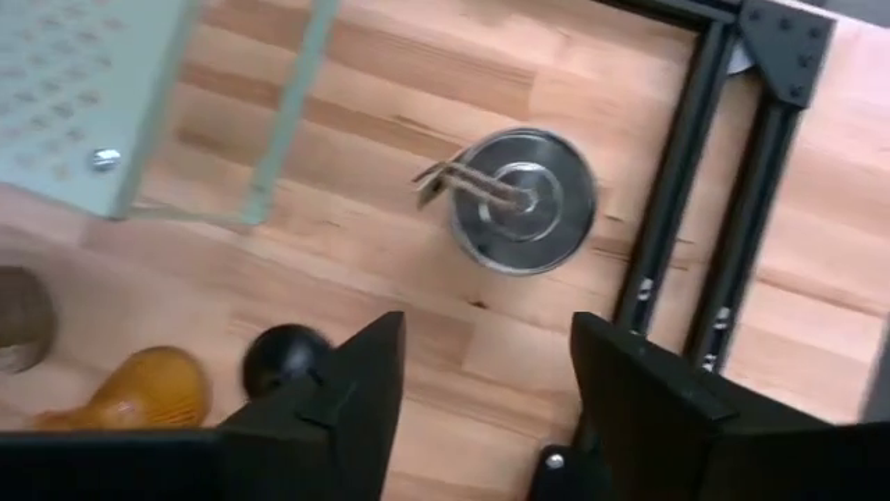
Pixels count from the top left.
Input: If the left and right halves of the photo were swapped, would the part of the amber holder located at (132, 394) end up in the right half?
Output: yes
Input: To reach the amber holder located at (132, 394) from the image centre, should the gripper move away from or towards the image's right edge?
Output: away from
